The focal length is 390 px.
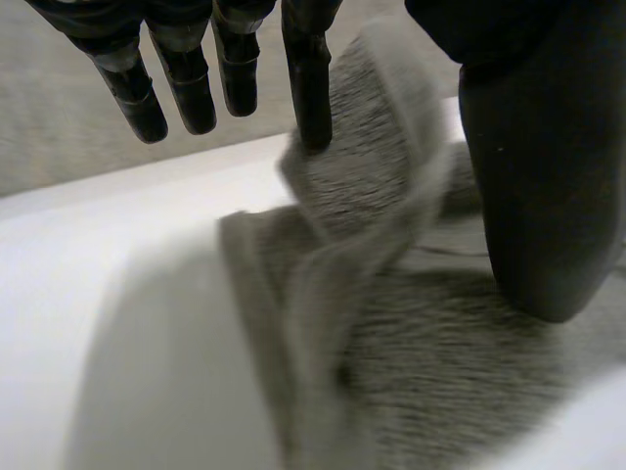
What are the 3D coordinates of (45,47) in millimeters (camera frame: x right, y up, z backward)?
(-320, 228, -454)

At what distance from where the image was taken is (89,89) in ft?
1.587

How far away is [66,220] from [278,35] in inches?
14.30

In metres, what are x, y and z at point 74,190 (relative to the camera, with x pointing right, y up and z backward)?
(-0.300, 0.060, -0.478)

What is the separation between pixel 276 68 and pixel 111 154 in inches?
10.14

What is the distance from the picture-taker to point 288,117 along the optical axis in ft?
1.902

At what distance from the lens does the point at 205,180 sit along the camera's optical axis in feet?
1.428

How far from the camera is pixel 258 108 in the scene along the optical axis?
0.559 m

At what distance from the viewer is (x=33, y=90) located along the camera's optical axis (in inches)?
18.32

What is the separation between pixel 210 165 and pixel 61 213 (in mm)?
173

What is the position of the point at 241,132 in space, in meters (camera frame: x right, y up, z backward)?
(-0.107, 0.155, -0.564)

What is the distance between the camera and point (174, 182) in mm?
446

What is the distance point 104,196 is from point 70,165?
0.116 m

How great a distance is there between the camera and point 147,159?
534mm

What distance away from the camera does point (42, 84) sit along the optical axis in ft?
1.528

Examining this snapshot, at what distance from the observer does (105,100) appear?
1.618ft

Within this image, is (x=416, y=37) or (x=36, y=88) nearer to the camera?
(x=36, y=88)

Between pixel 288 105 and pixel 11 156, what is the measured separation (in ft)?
1.210

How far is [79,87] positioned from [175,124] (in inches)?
4.71
